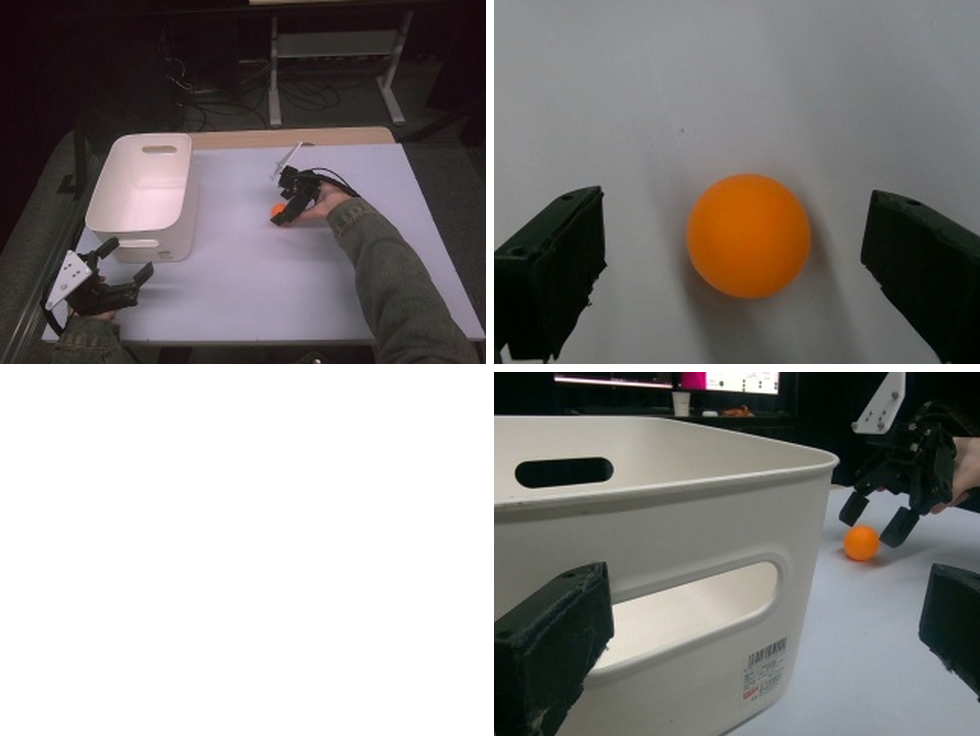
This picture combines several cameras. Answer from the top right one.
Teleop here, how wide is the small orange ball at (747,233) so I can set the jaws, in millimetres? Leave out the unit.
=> 39
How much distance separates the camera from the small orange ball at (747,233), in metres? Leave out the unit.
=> 0.10
